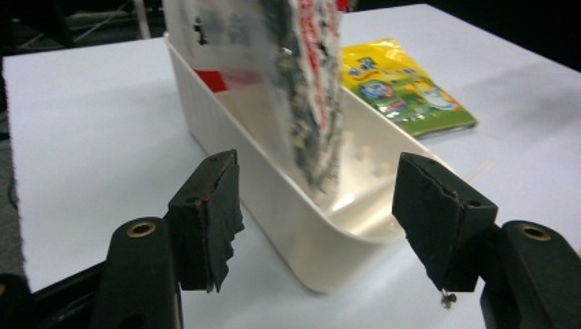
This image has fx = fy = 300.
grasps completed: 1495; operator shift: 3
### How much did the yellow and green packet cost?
The photo can't show what the packet cost.

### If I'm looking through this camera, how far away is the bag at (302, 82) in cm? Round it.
14

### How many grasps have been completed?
1495 grasps

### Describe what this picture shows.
Two black gripper fingers are at either side of a long white bin on a white table, with a partly clear package held in or above the bin and a yellow and green packet behind it.

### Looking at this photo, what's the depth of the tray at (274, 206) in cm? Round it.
19

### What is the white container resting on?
It is resting on a white table.

